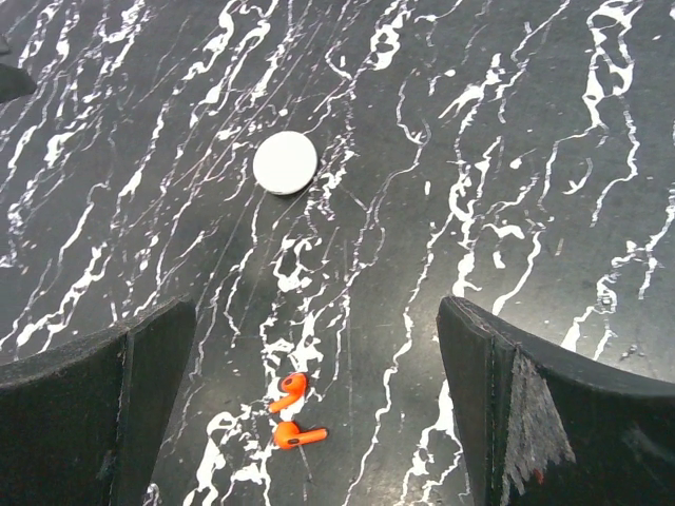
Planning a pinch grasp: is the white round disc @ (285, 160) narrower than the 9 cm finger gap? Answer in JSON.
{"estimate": true}
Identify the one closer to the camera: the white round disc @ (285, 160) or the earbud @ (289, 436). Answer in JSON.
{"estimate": "earbud"}
